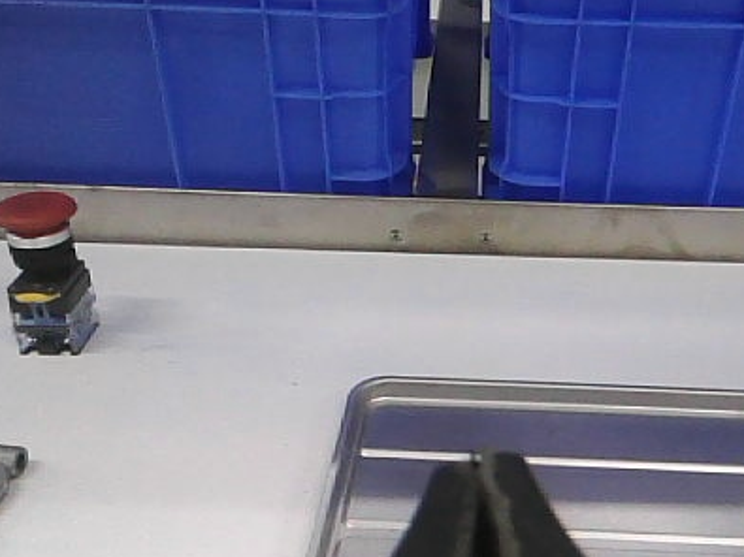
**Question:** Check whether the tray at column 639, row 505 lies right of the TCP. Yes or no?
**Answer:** Yes.

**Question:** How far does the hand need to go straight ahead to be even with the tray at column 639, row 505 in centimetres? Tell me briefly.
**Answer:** I'd say 22.5 cm.

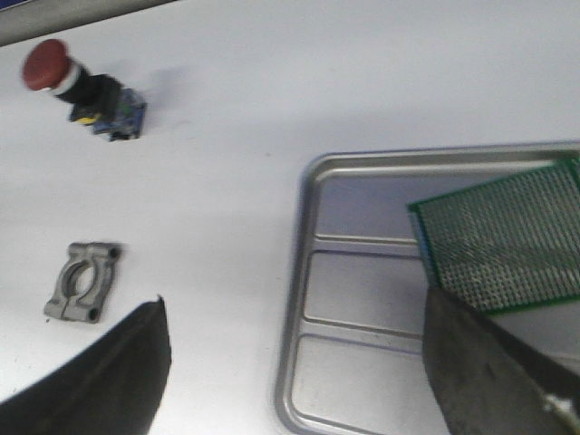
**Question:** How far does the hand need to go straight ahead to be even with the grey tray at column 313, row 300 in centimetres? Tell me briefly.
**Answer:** I'd say 10.4 cm.

